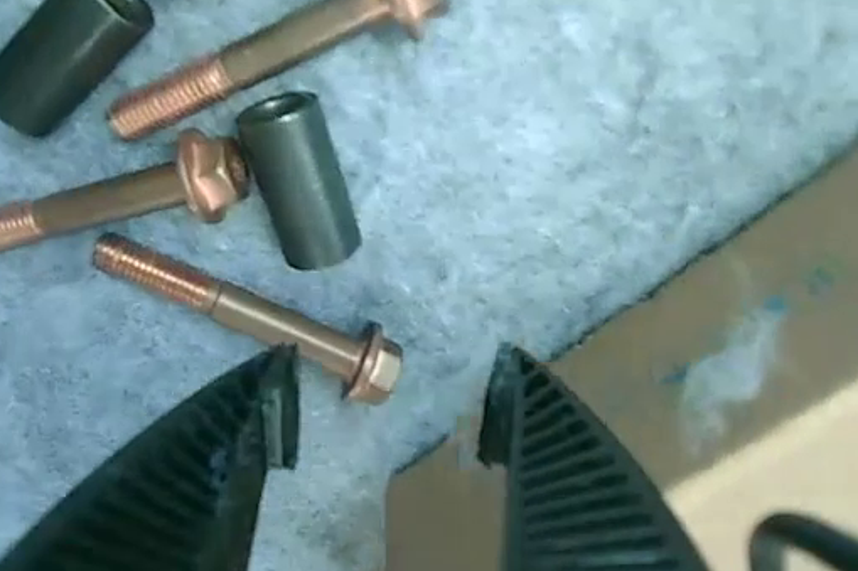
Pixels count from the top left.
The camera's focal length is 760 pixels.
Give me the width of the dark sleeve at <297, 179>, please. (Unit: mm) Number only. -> 17
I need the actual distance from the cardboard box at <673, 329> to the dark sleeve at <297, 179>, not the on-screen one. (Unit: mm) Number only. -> 86
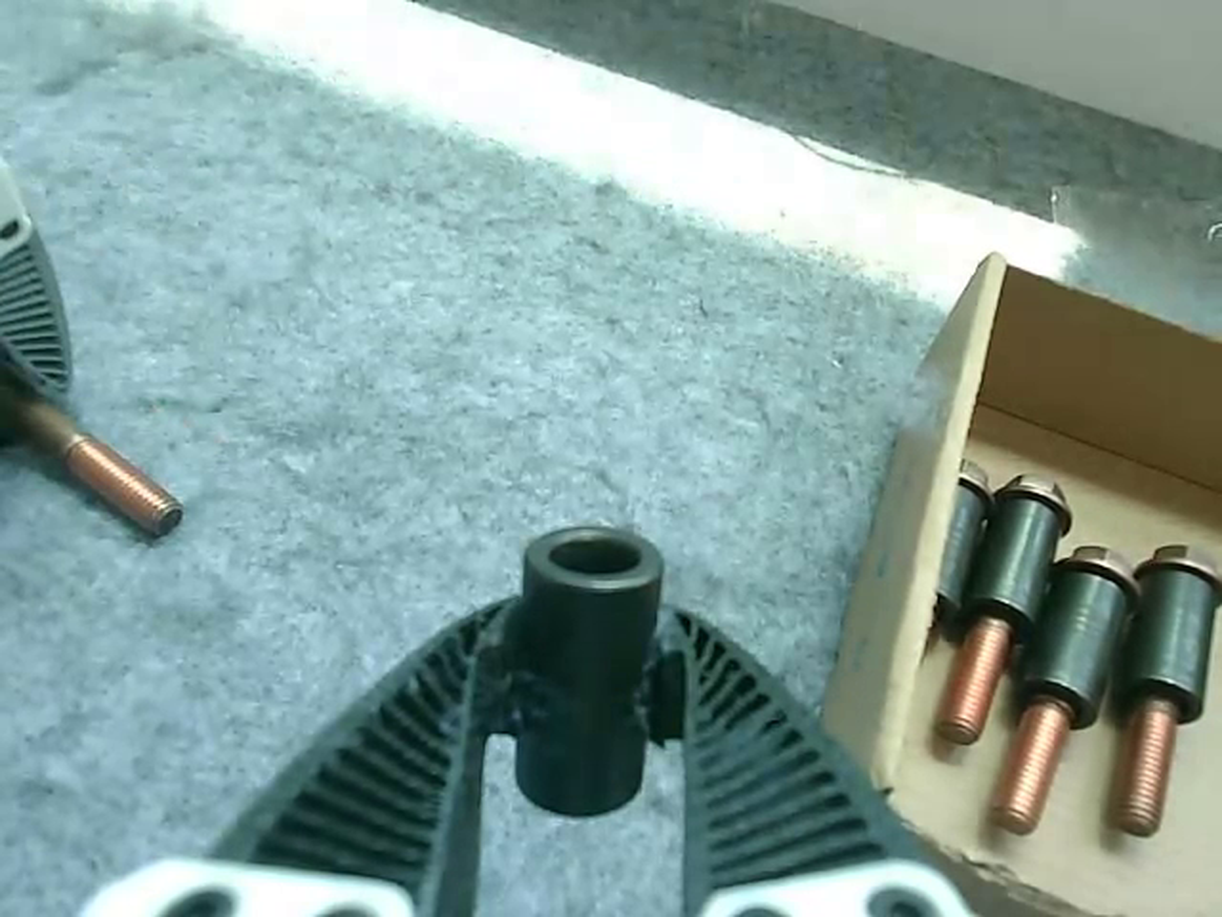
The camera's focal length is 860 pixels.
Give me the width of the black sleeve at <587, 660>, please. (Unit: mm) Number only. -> 18
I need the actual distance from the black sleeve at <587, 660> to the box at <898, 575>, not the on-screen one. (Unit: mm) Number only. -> 88
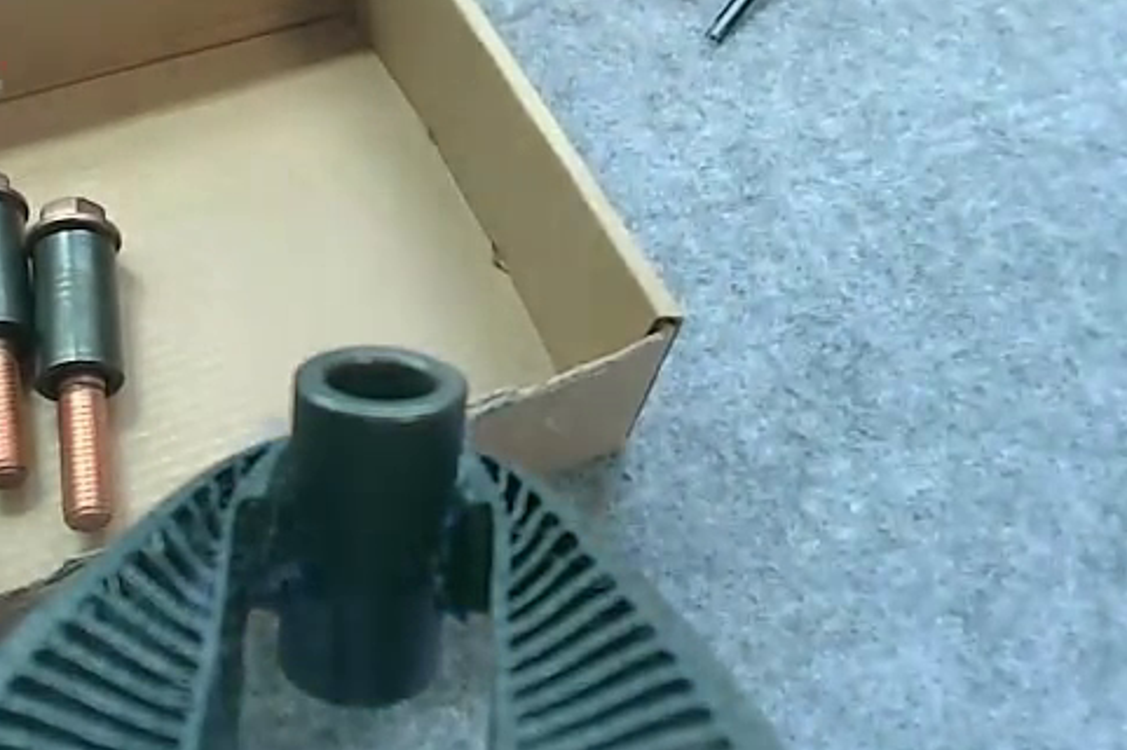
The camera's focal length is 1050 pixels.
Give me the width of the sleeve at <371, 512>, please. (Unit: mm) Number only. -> 19
